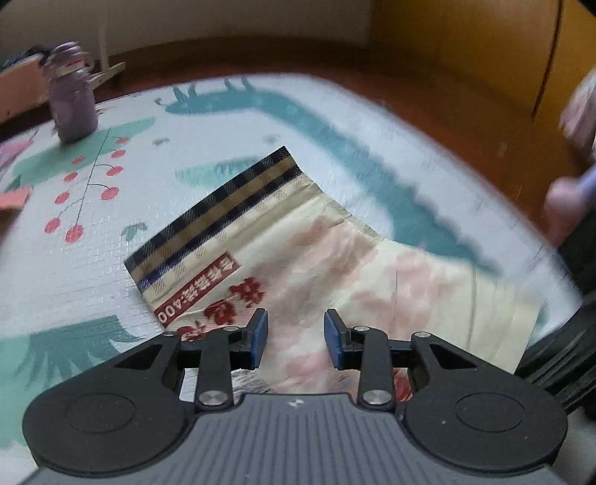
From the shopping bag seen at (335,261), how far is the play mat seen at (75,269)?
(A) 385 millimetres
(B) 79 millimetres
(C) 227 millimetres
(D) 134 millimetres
C
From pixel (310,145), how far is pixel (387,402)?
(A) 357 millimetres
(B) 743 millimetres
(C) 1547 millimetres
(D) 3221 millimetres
A
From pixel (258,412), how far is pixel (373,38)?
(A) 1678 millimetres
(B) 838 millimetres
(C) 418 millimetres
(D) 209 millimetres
A
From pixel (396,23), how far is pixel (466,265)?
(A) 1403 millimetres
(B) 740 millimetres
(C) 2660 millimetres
A
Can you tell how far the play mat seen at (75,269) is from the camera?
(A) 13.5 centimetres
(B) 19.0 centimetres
B
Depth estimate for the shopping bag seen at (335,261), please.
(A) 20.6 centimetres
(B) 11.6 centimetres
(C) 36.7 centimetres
A
